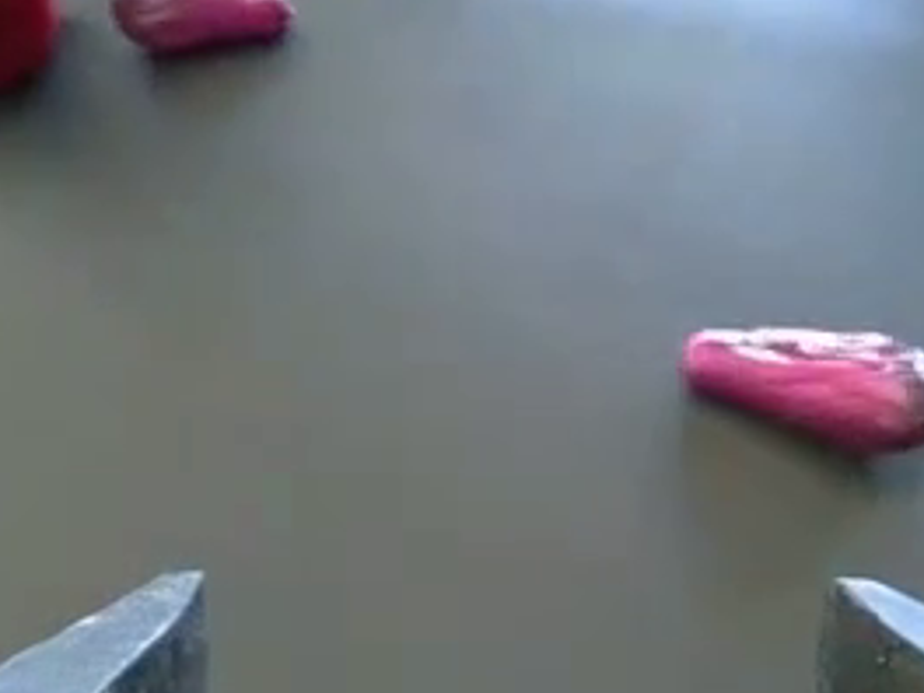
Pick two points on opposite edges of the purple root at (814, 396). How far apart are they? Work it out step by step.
True span ≈ 2.5 cm
Edges: (811, 439), (819, 331)
Span in pixels = sqrt((819 - 811)^2 + (439 - 331)^2) = 108 px
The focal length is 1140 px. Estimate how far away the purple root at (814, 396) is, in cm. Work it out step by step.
Distance = focal length * true span / span in pixels = 1140 * 2.5 / 108 = 26.4 cm
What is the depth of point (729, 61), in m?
0.326
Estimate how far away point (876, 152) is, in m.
0.300
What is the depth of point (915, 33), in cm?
31.8
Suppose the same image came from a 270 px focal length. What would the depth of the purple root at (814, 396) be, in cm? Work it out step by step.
Distance = focal length * true span / span in pixels = 270 * 2.5 / 108 = 6.2 cm
